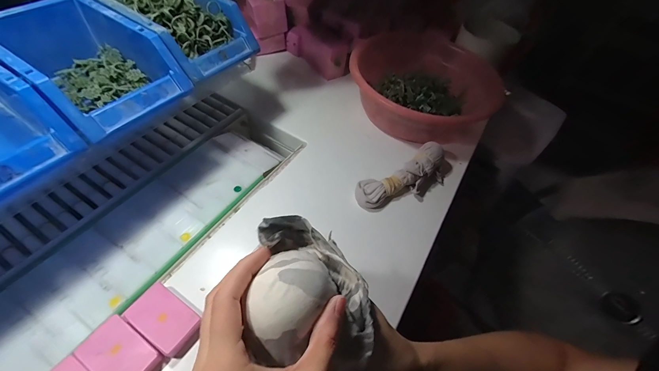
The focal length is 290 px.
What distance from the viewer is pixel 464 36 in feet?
1.92

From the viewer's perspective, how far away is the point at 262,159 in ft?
1.54

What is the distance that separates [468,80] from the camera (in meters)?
0.55

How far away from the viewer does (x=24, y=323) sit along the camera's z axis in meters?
0.30

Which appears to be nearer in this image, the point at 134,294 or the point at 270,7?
the point at 134,294

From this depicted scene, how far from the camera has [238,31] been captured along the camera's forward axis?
409mm

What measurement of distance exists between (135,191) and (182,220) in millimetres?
90

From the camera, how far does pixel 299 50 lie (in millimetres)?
661

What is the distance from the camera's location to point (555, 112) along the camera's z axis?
0.65 m

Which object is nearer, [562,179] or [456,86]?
[456,86]

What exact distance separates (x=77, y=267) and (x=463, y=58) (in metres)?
0.68

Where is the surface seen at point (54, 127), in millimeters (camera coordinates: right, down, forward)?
(-248, -52, 264)

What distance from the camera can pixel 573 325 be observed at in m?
0.73

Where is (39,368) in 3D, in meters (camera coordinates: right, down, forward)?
(-0.275, 0.173, 0.278)

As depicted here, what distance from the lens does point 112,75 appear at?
0.36 m

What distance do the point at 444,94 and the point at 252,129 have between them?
14.49 inches

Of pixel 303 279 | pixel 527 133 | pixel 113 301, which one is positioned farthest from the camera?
pixel 527 133

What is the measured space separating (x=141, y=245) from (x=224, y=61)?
25.6cm

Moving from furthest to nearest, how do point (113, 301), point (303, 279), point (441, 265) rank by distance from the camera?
point (441, 265)
point (113, 301)
point (303, 279)

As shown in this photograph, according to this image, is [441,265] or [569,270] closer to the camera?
[569,270]

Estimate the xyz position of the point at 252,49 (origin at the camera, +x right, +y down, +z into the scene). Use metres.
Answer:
(-0.110, -0.193, 0.415)

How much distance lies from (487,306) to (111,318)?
1.00 m

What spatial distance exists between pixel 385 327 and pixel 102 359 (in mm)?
270
